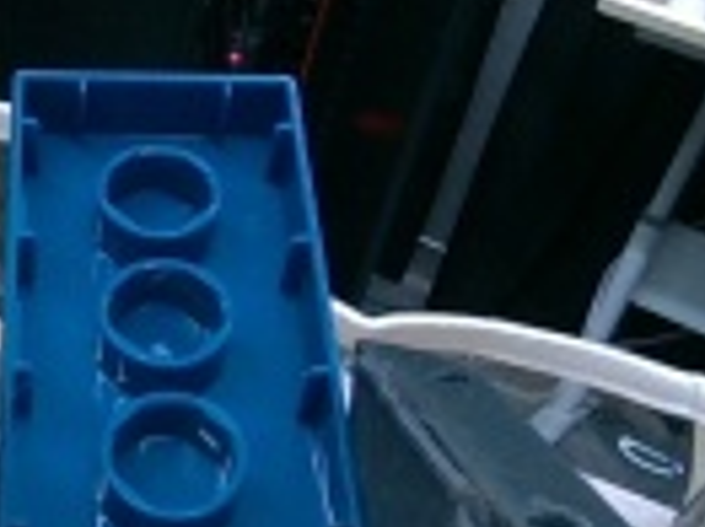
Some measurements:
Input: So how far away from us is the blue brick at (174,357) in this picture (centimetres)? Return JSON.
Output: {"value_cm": 10.8}
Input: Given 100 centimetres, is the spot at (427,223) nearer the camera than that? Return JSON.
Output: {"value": false}
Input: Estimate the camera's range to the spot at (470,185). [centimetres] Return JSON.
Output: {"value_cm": 209.4}
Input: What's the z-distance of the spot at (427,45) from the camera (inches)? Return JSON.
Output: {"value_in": 69.1}
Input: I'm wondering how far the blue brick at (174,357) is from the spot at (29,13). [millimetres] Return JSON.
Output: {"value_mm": 1605}
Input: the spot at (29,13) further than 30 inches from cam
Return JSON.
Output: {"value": true}
